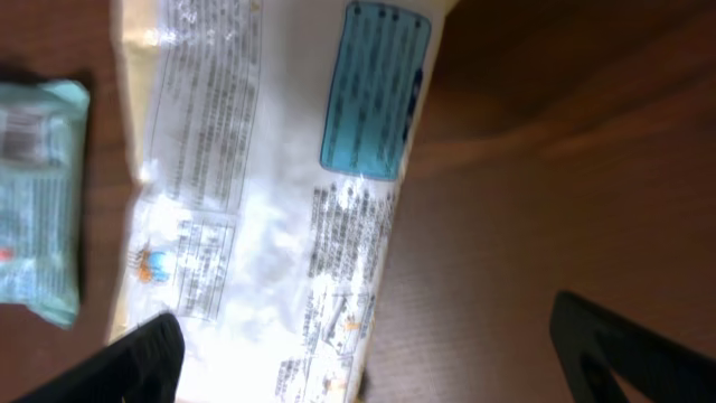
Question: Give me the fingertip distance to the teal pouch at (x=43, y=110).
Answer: ~0.181 m

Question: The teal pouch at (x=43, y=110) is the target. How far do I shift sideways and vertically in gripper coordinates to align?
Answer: 0.147 m left / 0.039 m up

